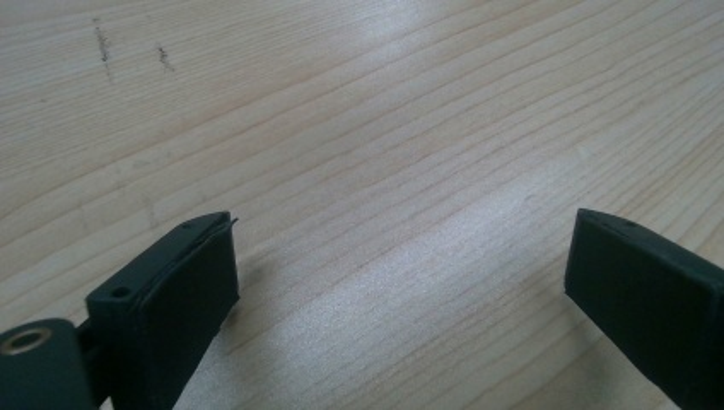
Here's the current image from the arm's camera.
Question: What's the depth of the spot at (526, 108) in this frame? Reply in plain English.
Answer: It's roughly 13.3 centimetres from the lens.

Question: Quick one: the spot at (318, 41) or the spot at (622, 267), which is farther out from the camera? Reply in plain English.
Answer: The spot at (318, 41).

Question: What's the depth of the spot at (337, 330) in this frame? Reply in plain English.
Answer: The camera is 9.8 centimetres from the spot at (337, 330).

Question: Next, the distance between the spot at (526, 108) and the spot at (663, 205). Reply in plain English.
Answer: Roughly 5.3 centimetres in a straight line.

